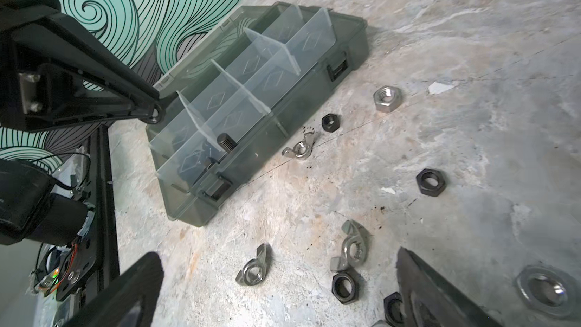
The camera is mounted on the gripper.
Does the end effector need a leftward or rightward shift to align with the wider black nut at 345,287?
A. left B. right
B
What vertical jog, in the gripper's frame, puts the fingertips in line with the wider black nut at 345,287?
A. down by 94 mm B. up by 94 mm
A
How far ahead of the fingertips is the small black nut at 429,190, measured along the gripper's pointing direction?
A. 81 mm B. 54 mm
A
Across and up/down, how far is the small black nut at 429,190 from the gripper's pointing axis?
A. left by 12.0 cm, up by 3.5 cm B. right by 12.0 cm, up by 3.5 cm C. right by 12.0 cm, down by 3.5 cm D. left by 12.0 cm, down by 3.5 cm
C
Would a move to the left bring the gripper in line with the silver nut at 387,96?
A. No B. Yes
A
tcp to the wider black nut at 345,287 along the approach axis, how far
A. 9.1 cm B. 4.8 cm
B
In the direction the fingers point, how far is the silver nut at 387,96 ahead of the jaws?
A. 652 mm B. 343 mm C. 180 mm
C
